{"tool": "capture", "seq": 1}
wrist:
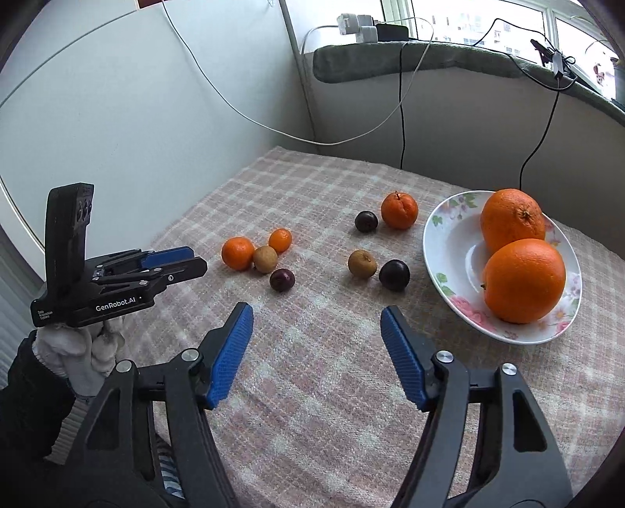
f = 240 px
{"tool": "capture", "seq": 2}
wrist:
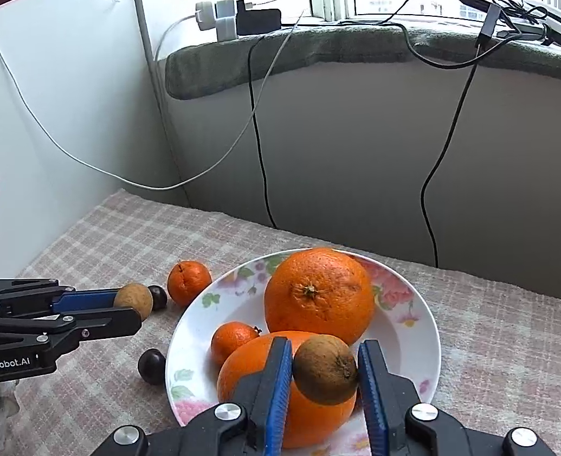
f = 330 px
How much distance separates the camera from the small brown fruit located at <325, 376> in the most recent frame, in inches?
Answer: The small brown fruit located at <325, 376> in the most recent frame sits about 4.2 inches away.
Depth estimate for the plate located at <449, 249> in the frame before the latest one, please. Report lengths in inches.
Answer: The depth is 7.9 inches.
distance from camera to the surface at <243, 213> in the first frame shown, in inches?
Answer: I'd estimate 13.5 inches.
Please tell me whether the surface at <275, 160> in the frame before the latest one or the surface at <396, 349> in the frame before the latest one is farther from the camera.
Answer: Probably the surface at <275, 160> in the frame before the latest one.
